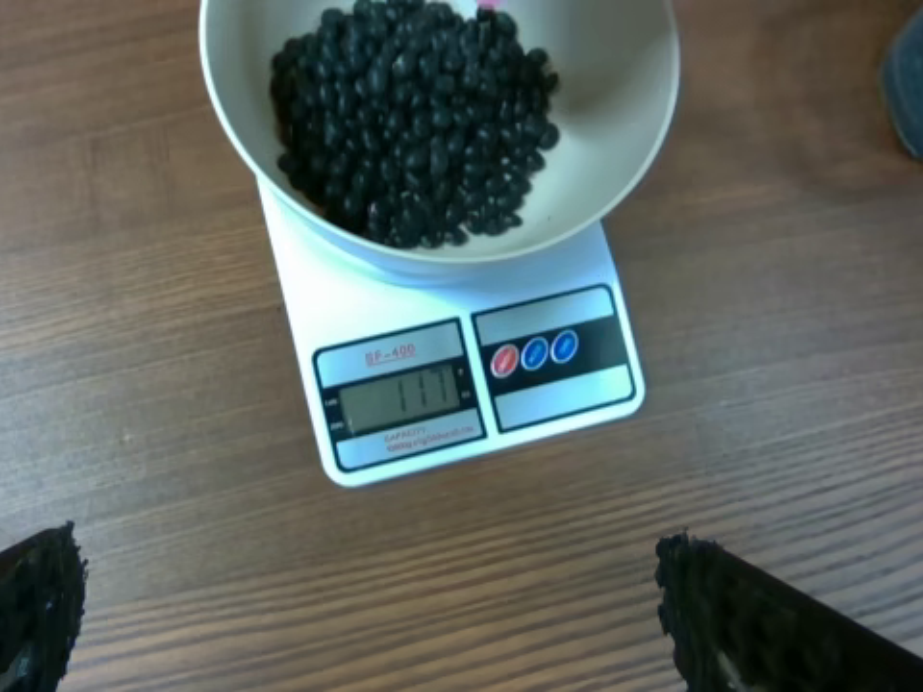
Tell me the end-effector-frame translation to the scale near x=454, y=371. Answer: right 0.030m, then down 0.060m, then forward 0.175m
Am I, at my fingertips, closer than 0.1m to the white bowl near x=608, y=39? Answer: nope
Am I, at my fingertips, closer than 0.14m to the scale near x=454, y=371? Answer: nope
